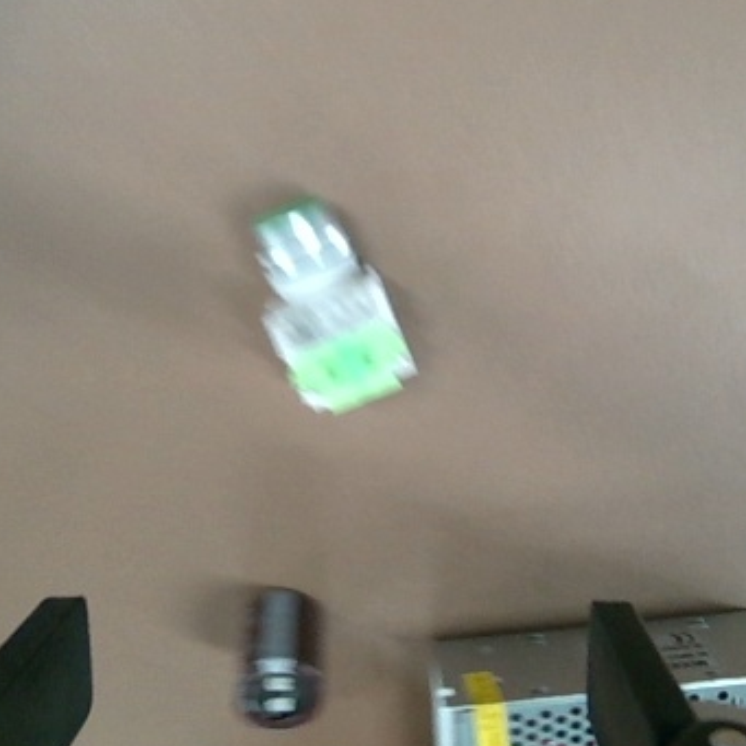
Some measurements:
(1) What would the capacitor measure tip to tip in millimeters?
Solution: ~49 millimeters.
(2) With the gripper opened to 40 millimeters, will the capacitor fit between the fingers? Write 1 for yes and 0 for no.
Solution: 1
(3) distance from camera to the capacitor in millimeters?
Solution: ~276 millimeters.
